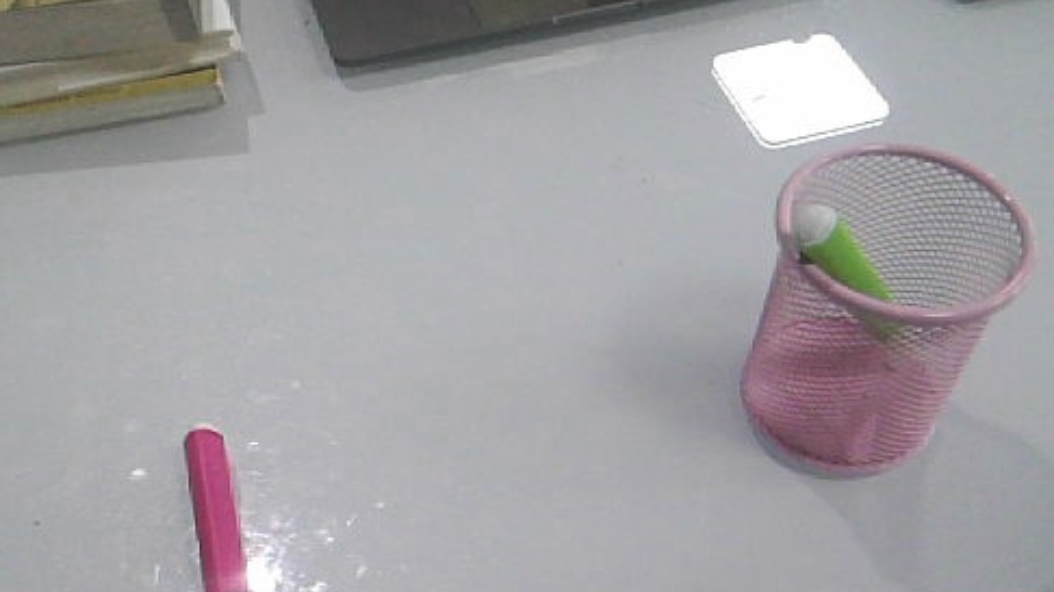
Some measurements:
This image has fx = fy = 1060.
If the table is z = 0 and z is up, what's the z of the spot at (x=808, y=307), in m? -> It's 0.082 m up.
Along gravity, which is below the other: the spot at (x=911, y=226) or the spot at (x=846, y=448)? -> The spot at (x=846, y=448) is lower.
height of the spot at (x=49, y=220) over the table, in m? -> It's 0.000 m up.
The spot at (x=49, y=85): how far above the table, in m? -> Its height is 0.025 m.
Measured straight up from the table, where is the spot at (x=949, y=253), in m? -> It's 0.075 m up.
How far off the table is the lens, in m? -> The camera is at 0.362 m.
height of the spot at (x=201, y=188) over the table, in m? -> It's 0.000 m up.
